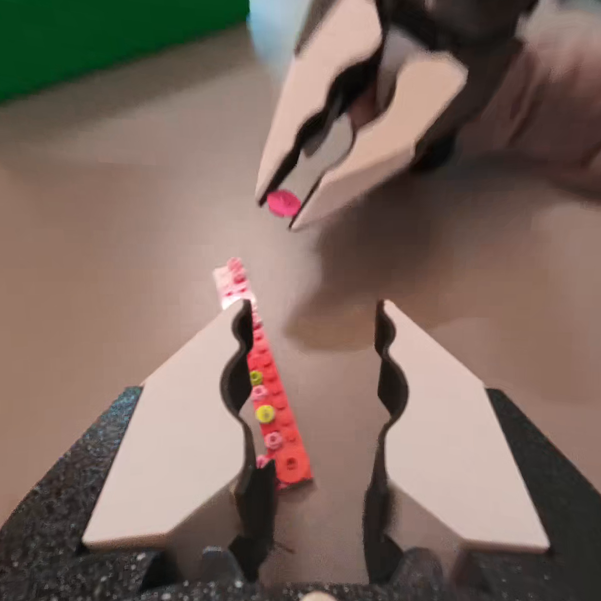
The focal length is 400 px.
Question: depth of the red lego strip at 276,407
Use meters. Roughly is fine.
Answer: That's 0.18m.

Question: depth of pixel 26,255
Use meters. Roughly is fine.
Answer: That's 0.25m.

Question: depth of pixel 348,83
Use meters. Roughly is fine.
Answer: That's 0.20m.

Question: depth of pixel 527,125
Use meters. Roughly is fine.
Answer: That's 0.26m.

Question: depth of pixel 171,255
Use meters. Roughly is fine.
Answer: That's 0.25m.

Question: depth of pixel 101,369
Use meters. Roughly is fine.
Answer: That's 0.20m.

